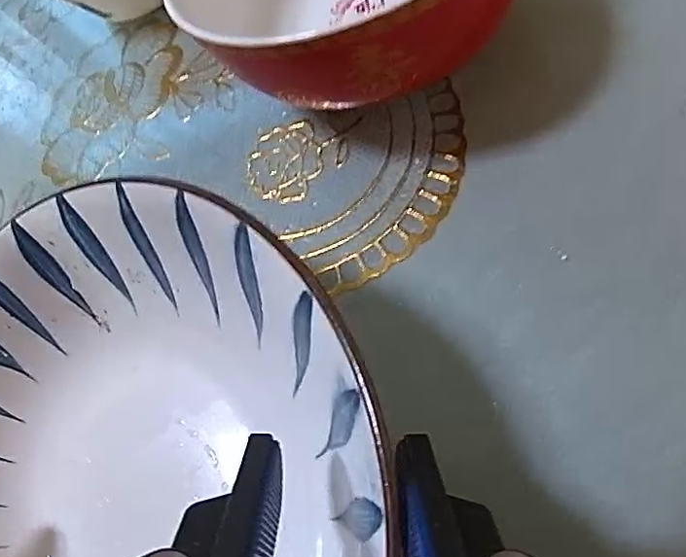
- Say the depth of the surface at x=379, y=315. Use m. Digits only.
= 0.174
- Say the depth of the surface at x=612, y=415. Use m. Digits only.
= 0.141
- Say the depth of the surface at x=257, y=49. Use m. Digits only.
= 0.147
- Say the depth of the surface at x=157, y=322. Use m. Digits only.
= 0.177
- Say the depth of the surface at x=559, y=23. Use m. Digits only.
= 0.183
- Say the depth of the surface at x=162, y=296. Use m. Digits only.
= 0.172
